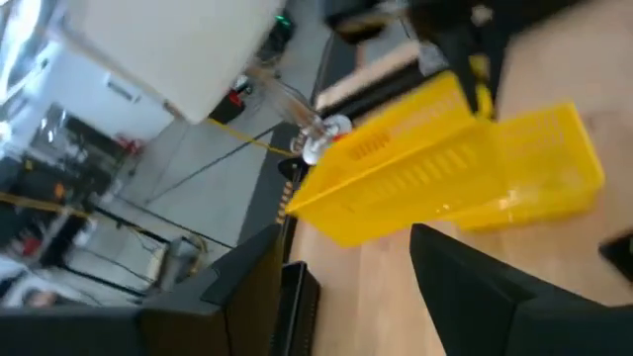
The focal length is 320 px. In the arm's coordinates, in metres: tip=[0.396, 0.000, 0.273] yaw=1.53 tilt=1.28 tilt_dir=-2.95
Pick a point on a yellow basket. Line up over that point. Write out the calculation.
Yellow basket: pixel (422, 167)
Spot straight below the gripper: below the picture
Gap right in the picture: about 0.020 m
Gap up in the picture: about 0.076 m
Picture right, in the arm's axes = (cos(yaw), sin(yaw)) = (cos(1.53), sin(1.53)) = (0.041, 0.999)
Picture up, in the arm's axes = (-sin(yaw), cos(yaw)) = (-0.999, 0.041)
Move = gap right * picture right + gap up * picture up = 0.020 * (0.041, 0.999) + 0.076 * (-0.999, 0.041) = (-0.075, 0.023) m
New position = tip + move = (0.396, 0.000) + (-0.075, 0.023) = (0.321, 0.023) m
Distance to move = sqrt((-0.075)^2 + 0.023^2) = 0.078 m
Lined up before moving (within 0.02 m)? 0.078 >= 0.02, so no
